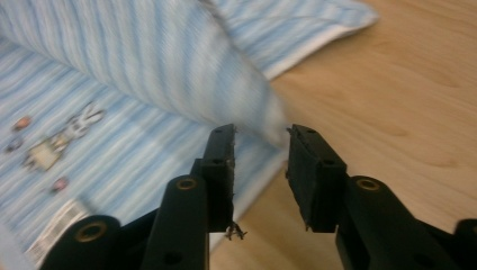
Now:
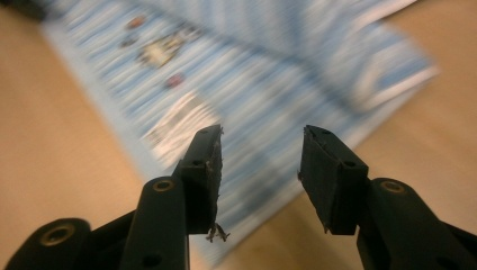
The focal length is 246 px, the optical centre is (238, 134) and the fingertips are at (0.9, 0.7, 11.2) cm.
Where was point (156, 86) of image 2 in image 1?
[43, 191]
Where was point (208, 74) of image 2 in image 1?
[91, 175]
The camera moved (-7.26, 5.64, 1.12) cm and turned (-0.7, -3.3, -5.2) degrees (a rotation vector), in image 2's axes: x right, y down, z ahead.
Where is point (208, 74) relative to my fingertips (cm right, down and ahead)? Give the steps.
Match in image 1: (91, 175)
Lens distortion: small
With the camera's turn undone = (91, 175) rotated by (0.7, 3.3, 5.2) degrees = (107, 158)
Parallax in x = 107 − 208 = -101 px
Pixels from centre = 107 − 238 = -131 px
Depth = (focal length × move right − pixels from centre × move ahead) ÷ parallax = (246 × (-7.26) − (-131) × 1.12) ÷ (-101) = (-1785.96 − (-146.72)) ÷ (-101) = -1639.24 ÷ (-101) = 16.2 cm
Right of the camera = (x − centre x) × depth ÷ focal length = (208 − 238) × 16.2 ÷ 246 = -2.0 cm
Down from the camera = (y − centre y) × depth ÷ focal length = (74 − 134) × 16.2 ÷ 246 = -4.0 cm
Offset = (right, down, depth) − fingertips = (-2.0, -4.0, 16.2) − (0.9, 0.7, 11.2) = (-2.9, -4.7, 5.0) cm
If I closed now, would that point be between the fingertips? no
